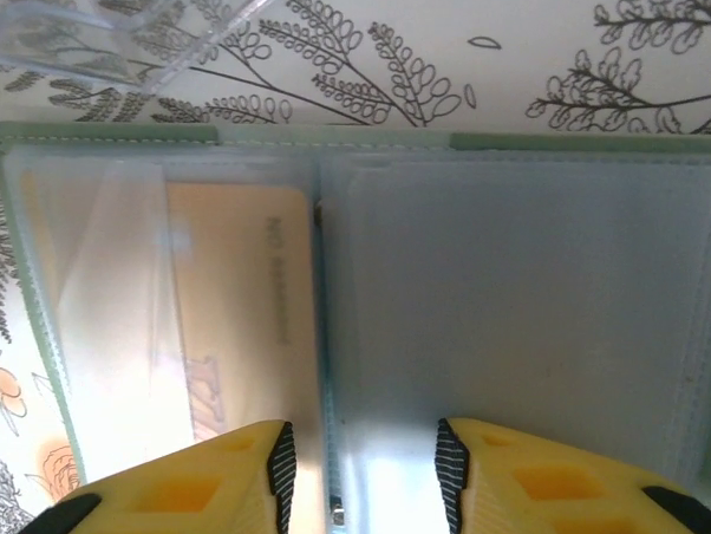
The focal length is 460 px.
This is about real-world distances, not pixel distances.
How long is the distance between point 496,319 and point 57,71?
0.335ft

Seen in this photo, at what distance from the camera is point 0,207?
0.116 m

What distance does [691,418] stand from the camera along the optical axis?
79 mm

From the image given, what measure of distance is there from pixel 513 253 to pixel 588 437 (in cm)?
3.8

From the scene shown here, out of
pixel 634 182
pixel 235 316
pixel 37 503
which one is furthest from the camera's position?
pixel 37 503

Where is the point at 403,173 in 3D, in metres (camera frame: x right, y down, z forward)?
(0.008, -0.015, 0.073)

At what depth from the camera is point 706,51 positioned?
6.2 centimetres

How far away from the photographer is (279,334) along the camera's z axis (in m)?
0.086

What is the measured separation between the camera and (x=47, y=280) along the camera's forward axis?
3.91 inches

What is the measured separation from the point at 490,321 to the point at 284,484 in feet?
0.158

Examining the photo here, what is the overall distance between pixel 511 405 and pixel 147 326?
7.3 centimetres

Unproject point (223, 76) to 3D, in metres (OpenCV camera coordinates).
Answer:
(-0.025, -0.036, 0.086)

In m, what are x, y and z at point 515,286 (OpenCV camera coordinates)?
(0.026, 0.003, 0.075)

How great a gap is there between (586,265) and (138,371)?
9.0cm

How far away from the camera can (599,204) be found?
6.8cm

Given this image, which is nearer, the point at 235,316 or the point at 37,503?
the point at 235,316

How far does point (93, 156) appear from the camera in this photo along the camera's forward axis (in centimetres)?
8.7

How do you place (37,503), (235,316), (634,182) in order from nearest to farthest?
1. (634,182)
2. (235,316)
3. (37,503)

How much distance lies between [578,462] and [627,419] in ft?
0.057

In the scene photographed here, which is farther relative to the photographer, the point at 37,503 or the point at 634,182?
the point at 37,503

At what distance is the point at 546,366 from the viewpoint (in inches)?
3.11

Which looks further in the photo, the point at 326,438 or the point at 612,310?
the point at 326,438

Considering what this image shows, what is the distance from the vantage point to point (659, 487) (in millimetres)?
62
